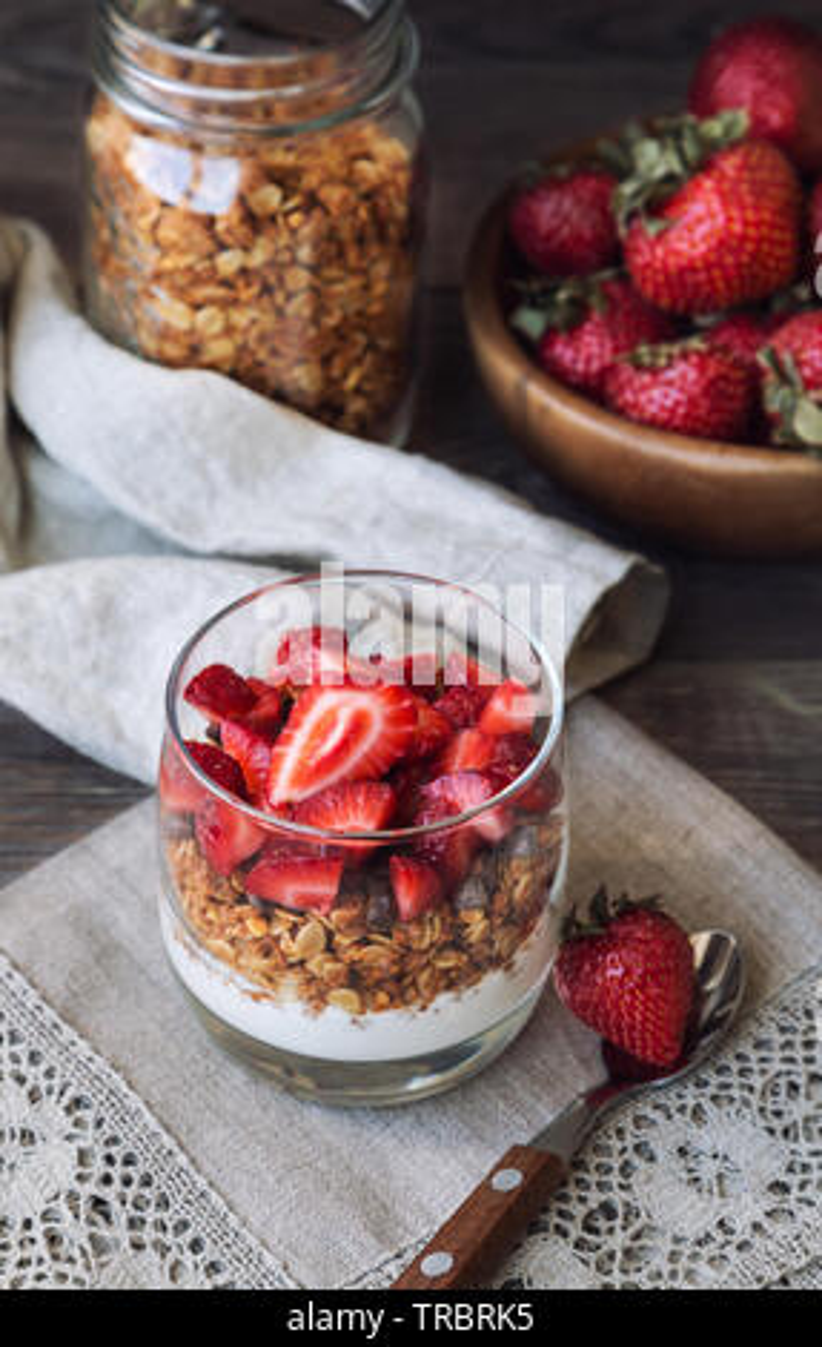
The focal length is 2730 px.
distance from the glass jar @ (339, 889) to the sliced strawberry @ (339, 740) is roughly 1.3 inches
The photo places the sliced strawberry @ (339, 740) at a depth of 21.4 inches.
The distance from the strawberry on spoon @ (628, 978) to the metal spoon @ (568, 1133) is 1.4 inches.
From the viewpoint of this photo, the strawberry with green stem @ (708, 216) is 27.3 inches away.
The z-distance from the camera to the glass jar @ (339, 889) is 20.8 inches.
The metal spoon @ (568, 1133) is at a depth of 22.3 inches.
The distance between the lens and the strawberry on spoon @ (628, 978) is 22.5 inches.
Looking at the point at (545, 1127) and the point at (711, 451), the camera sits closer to the point at (545, 1127).
